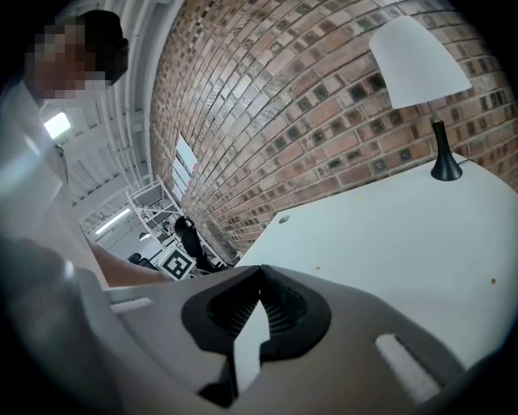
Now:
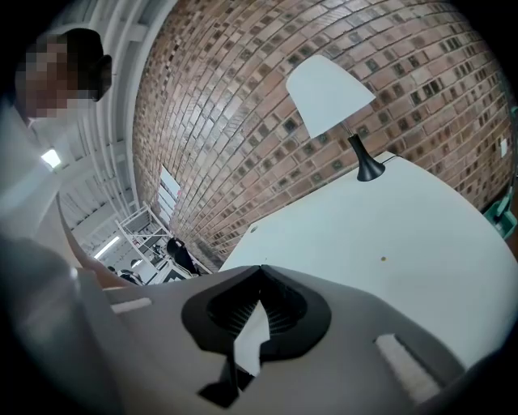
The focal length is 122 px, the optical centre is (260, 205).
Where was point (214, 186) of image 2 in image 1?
[239, 160]
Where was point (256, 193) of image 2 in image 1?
[295, 174]
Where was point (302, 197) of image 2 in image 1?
[354, 188]
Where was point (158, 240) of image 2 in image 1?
[168, 216]
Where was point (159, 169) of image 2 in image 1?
[175, 139]
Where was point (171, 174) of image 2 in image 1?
[188, 144]
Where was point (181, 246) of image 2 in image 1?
[191, 225]
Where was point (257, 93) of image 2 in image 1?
[317, 49]
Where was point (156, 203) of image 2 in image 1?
[170, 177]
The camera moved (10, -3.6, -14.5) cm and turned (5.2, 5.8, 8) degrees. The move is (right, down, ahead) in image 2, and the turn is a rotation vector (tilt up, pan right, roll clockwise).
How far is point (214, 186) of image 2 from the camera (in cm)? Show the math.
Same point in image 1: (239, 160)
Lens distortion: small
Corrected for the turn = (239, 160) rotated by (-5.2, -5.8, -8) degrees = (221, 175)
Disparity in y = 175 - 186 = -11 px
Pixels from centre = 175 - 205 = -30 px
Depth = (focal length × move down - pixels from centre × move ahead) / disparity = (122 × (-3.6) - (-30) × (-14.5)) / (-11) = (-439.2 - 435) / (-11) = -874.2 / (-11) = 79.5 cm
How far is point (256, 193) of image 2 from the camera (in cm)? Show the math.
Same point in image 1: (295, 174)
Lens distortion: small
Corrected for the turn = (295, 174) rotated by (-5.2, -5.8, -8) degrees = (278, 183)
Disparity in x = 278 - 256 = 22 px
Pixels from centre = 278 - 260 = 18 px
Depth = (focal length × move right - pixels from centre × move ahead) / disparity = (122 × 10 - 18 × (-14.5)) / 22 = (1220 - (-261)) / 22 = 1481 / 22 = 67.3 cm
